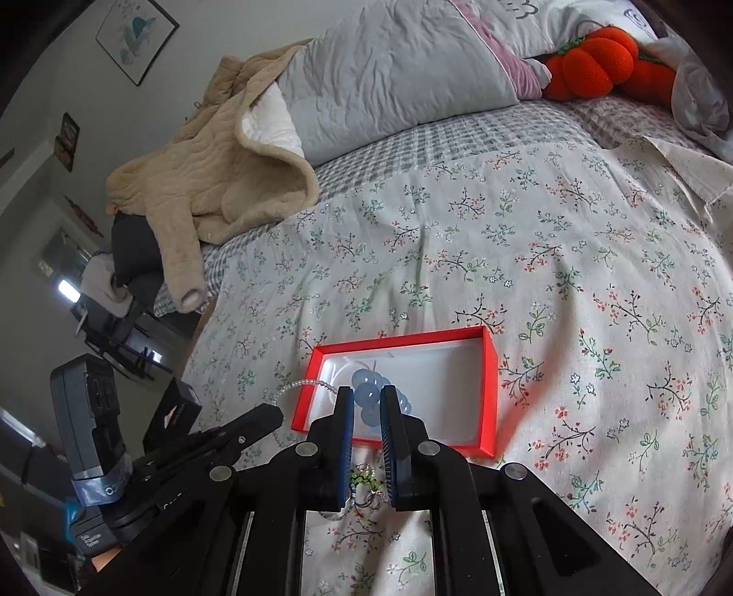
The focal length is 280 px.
**Question:** What is the distance between the camera and the surface at x=229, y=539 (cm)?
**Answer:** Roughly 4.8 centimetres

**Question:** Compare the depth of the surface at x=532, y=204 and the surface at x=593, y=421; which is closer to the camera?
**Answer:** The surface at x=593, y=421

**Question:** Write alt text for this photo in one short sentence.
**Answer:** A black gripper reaches over a red-rimmed white box on a bed with a floral cover.

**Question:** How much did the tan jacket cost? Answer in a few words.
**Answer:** Can't tell from the photo.

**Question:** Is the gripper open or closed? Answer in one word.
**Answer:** Open

**Question:** In terms of distance from the camera, does the beige fleece jacket at x=221, y=169 exceed the surface at x=331, y=168? (Y/N)
**Answer:** Y

